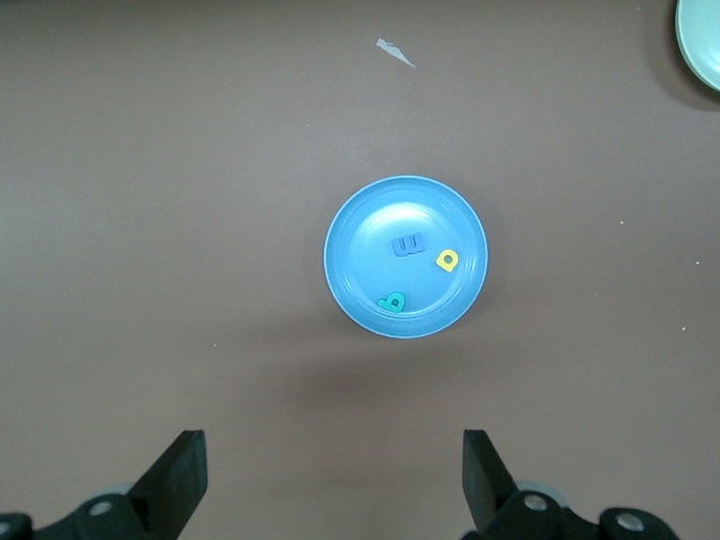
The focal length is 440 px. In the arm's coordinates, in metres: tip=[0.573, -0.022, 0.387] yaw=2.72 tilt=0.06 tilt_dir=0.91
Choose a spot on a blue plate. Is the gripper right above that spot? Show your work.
Blue plate: at (371, 225)
Where the gripper would land: (359, 280)
Offset right in the image ≈ 0.017 m
Offset up in the image ≈ 0.067 m
Image right, in the arm's axes = (cos(yaw), sin(yaw)) = (cos(2.72), sin(2.72)) = (-0.912, 0.409)
Image up, in the arm's axes = (-sin(yaw), cos(yaw)) = (-0.409, -0.912)
Move = offset right × image right + offset up × image up = 0.017 × (-0.912, 0.409) + 0.067 × (-0.409, -0.912) = (-0.043, -0.054) m
Goal = tip + move = (0.573, -0.022) + (-0.043, -0.054) = (0.530, -0.076) m
Distance to move = √((-0.043)² + (-0.054)²) = 0.069 m
Lined up (within 0.02 m)? 0.069 ≥ 0.02, so no
